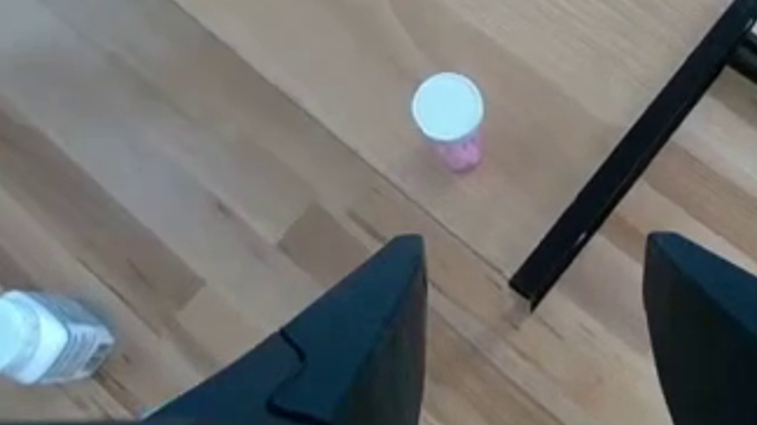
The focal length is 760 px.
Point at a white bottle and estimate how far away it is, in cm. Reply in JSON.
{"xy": [31, 339], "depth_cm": 40.2}
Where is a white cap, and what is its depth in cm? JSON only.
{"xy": [447, 99], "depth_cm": 28.4}
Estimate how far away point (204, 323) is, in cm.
47.5
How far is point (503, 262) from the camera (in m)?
0.327
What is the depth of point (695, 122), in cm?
49.3
